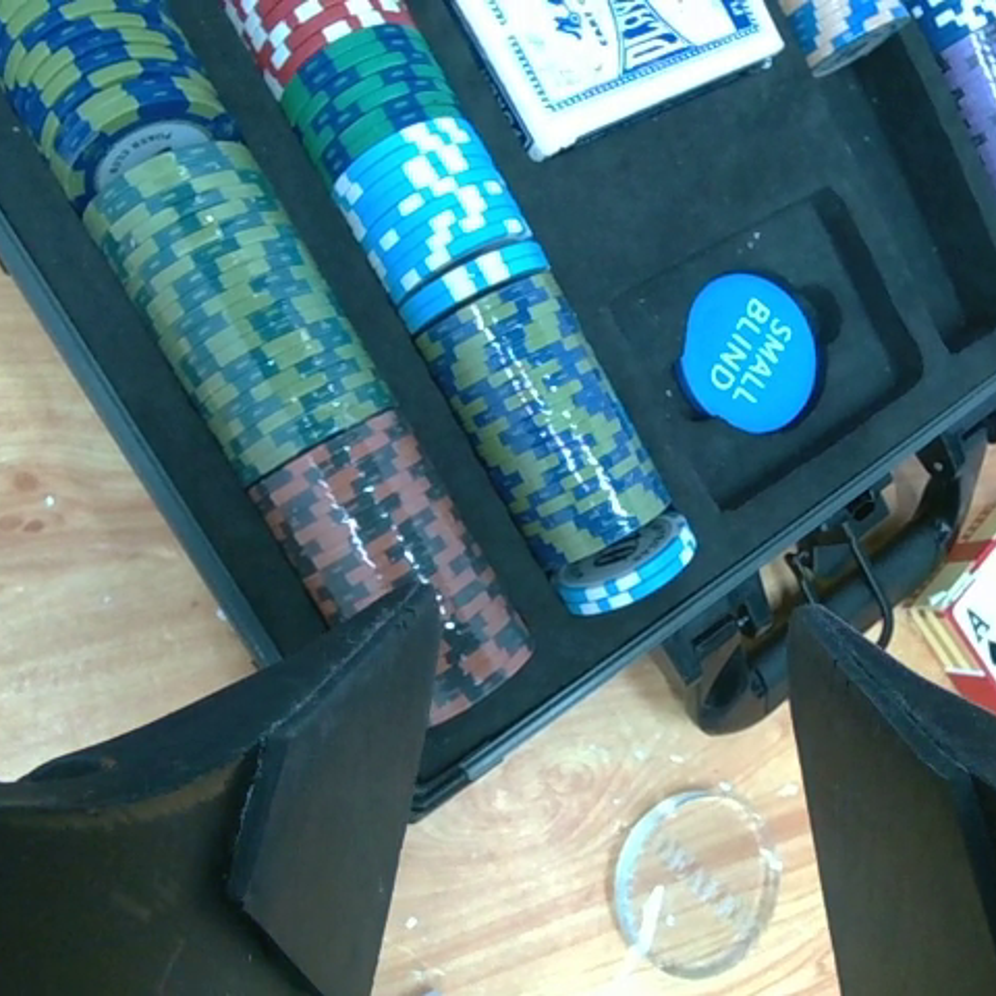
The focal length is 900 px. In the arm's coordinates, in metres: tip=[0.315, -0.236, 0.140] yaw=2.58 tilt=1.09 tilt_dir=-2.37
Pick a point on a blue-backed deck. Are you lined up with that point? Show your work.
Blue-backed deck: at (602, 52)
Where the gripper would land if lowered vertically: (497, 626)
Gap right in the picture ≈ 0.022 m
Gap up in the picture ≈ 0.153 m
Picture right, in the arm's axes = (cos(yaw), sin(yaw)) = (cos(2.58), sin(2.58)) = (-0.846, 0.533)
Picture up, in the arm's axes = (-sin(yaw), cos(yaw)) = (-0.533, -0.846)
Move = gap right * picture right + gap up * picture up = 0.022 * (-0.846, 0.533) + 0.153 * (-0.533, -0.846) = (-0.100, -0.118) m
Target = tip + move = (0.315, -0.236) + (-0.100, -0.118) = (0.215, -0.354) m
Distance to move = sqrt((-0.100)^2 + (-0.118)^2) = 0.155 m
Lined up (within 0.02 m)? 0.155 >= 0.02, so no
